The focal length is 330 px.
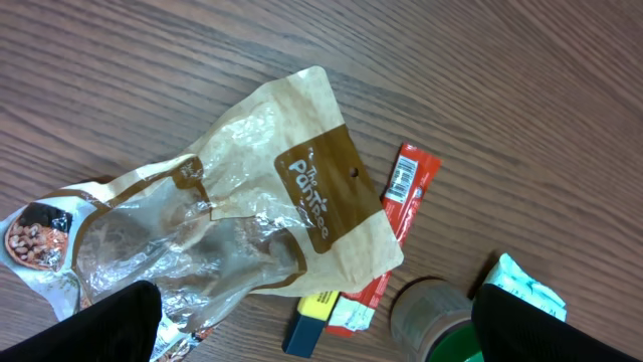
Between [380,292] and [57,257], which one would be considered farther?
[380,292]

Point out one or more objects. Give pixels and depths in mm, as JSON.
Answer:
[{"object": "red packet", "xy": [411, 186], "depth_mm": 243}, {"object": "jar", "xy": [427, 306], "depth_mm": 236}, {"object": "crinkly bag", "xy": [202, 241], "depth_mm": 204}, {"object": "yellow box", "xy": [313, 324], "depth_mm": 245}]

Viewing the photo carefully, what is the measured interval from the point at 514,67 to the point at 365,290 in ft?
0.662

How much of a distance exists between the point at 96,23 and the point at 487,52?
26.1 centimetres

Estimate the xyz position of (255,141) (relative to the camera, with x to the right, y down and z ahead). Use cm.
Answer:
(-3.9, -2.4, 20.5)

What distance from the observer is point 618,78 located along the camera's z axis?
0.853 ft

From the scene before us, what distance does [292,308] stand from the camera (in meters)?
0.253

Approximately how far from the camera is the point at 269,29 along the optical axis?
21.0cm

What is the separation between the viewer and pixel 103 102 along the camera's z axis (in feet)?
0.663

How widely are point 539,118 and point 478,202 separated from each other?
0.081 m

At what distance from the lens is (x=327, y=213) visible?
0.712ft

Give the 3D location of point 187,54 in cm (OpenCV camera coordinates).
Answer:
(-8.3, -7.9, 20.5)

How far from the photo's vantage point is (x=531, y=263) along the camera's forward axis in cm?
28.3

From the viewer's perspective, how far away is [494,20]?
234mm

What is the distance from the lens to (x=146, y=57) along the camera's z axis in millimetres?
201

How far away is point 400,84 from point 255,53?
0.335 ft

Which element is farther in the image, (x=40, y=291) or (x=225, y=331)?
(x=225, y=331)
